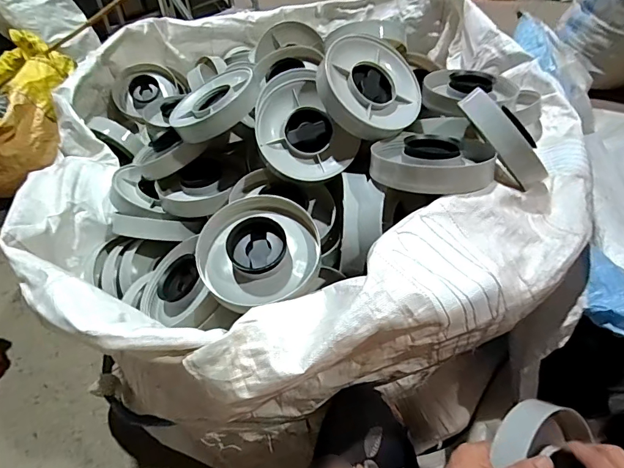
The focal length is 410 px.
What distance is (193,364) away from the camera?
439 mm

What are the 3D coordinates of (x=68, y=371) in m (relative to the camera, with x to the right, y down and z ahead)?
(-0.639, 0.360, 1.066)

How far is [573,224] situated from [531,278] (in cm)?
12.9

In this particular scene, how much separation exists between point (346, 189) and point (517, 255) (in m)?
0.227

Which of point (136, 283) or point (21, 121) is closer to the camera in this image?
point (136, 283)

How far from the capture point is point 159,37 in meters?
1.181

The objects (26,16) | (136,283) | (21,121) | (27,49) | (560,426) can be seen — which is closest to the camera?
(560,426)

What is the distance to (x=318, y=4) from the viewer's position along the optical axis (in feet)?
4.603

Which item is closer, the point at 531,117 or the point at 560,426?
the point at 560,426

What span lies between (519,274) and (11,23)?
2.775 m

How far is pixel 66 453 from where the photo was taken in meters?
0.910

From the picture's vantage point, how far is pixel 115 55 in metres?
1.084

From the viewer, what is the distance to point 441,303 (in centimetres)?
43.0

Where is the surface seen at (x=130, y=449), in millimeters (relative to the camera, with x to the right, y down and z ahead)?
(-401, 477, 902)

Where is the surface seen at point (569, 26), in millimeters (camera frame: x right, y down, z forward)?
(1336, -1078, 2188)

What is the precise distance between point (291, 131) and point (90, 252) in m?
0.413

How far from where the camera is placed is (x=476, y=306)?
0.456 meters

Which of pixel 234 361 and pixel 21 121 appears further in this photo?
pixel 21 121

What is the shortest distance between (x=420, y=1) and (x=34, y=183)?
3.711ft

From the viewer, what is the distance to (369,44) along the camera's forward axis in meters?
0.635

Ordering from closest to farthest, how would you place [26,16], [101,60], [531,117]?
1. [531,117]
2. [101,60]
3. [26,16]

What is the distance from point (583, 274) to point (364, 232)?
0.337 metres

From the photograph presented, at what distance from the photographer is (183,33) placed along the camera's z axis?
1221mm
